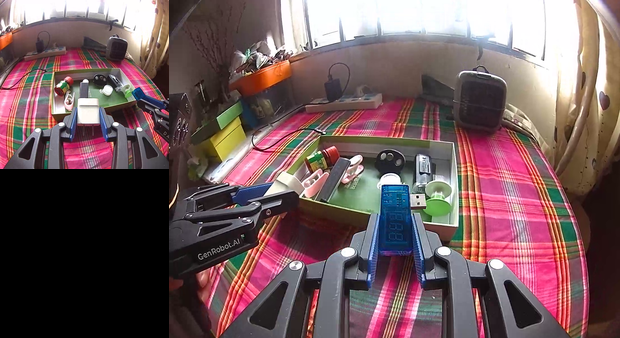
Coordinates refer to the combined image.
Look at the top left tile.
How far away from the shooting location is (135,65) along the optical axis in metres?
0.43

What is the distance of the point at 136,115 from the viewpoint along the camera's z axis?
18.7 cm

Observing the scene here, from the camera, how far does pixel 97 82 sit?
251 millimetres

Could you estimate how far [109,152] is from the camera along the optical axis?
0.12m

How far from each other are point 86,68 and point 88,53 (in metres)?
0.17

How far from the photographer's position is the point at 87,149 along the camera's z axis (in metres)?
0.13

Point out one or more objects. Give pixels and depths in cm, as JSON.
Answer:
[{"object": "white plug adapter", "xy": [88, 111], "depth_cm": 10.8}]

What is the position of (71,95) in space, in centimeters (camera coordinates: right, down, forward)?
(-3.6, 3.0, 22.3)

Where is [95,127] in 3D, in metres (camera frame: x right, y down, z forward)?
(0.024, 0.098, 0.165)

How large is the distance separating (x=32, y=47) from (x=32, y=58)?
12.5 cm

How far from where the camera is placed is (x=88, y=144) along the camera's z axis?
0.440ft

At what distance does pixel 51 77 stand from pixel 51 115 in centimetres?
14.6

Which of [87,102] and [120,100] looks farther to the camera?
[120,100]

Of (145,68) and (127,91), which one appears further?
(145,68)

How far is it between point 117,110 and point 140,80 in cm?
22.9

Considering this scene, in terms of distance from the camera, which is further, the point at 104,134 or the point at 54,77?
the point at 54,77

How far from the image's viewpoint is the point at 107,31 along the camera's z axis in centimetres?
46.1

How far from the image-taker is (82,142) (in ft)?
0.45
